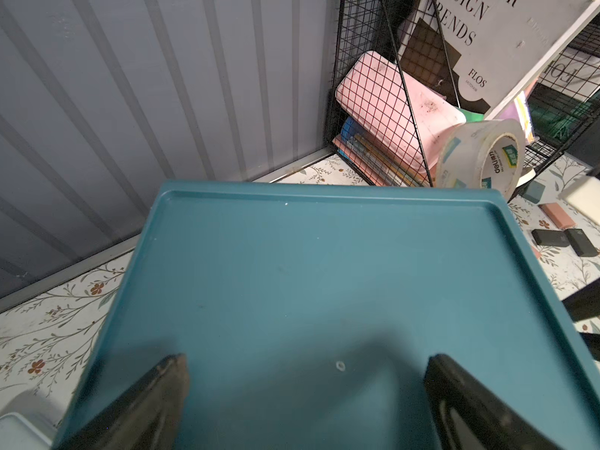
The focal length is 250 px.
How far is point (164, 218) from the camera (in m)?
0.14
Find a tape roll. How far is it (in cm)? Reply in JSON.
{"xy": [486, 155], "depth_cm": 29.1}
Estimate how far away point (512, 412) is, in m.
0.07
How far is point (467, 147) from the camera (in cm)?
30.1
